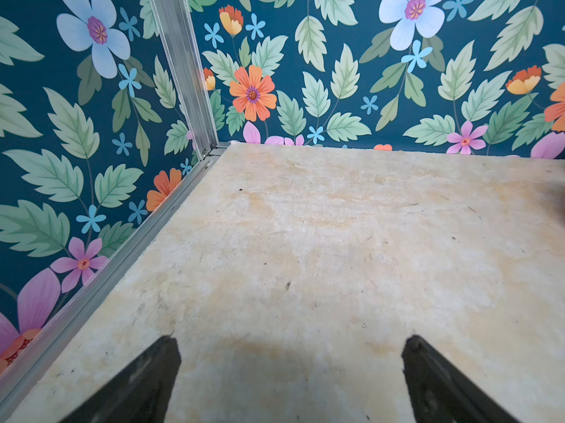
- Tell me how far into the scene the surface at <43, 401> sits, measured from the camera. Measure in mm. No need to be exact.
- 173 mm
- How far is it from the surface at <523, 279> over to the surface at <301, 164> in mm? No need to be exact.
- 292 mm
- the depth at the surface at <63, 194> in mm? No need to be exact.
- 266 mm
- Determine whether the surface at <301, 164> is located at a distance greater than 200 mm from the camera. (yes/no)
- yes
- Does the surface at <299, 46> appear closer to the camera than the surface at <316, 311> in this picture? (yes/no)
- no
